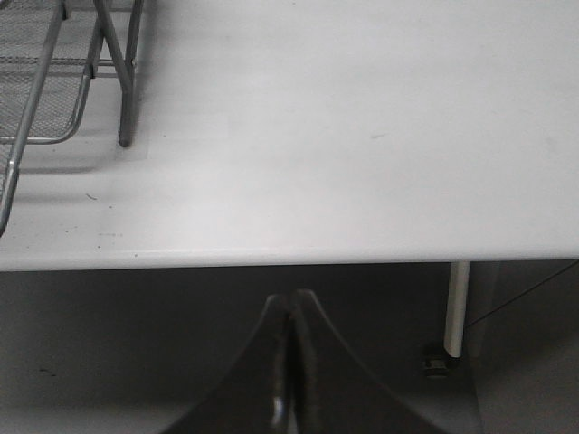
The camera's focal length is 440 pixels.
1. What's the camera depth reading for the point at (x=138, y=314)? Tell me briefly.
Approximately 1080mm.
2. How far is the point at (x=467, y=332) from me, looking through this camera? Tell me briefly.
I'd say 968mm.
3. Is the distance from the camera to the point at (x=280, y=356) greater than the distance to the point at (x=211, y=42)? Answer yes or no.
no
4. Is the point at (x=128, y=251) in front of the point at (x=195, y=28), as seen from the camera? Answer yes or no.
yes
